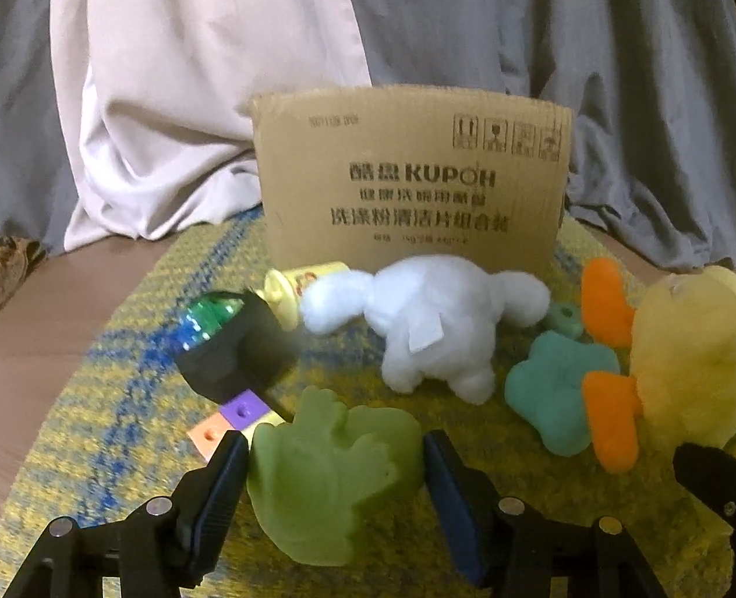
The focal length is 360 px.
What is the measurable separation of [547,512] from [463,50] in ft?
1.61

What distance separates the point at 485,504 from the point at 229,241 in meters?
0.37

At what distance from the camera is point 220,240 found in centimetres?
37.9

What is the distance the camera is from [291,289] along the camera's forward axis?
21.9 centimetres

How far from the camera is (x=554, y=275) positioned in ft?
0.99

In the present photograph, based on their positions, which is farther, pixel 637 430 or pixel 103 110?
pixel 103 110

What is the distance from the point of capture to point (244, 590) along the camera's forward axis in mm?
99

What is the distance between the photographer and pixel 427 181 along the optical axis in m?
0.24

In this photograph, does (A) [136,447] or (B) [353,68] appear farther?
(B) [353,68]

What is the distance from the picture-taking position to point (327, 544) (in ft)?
0.26

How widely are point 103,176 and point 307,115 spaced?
0.31m

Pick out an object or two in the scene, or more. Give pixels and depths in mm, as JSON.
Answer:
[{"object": "teal soft toy", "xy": [554, 399], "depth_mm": 156}, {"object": "white plush", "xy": [432, 318], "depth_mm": 162}, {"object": "cardboard box", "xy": [414, 184], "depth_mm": 242}, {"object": "soft green toy", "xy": [333, 475], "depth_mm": 89}, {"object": "yellow-blue mat", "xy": [117, 358], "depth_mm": 213}, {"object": "yellow tube", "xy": [297, 285], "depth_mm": 224}]

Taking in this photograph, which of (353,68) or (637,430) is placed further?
(353,68)

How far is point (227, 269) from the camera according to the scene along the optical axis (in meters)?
0.32

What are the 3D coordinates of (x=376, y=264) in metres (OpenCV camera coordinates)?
(0.007, -0.027, 0.281)

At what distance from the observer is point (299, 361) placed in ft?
0.69

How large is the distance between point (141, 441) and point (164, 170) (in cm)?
37.4

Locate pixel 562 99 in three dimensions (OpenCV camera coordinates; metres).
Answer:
(0.255, -0.265, 0.365)
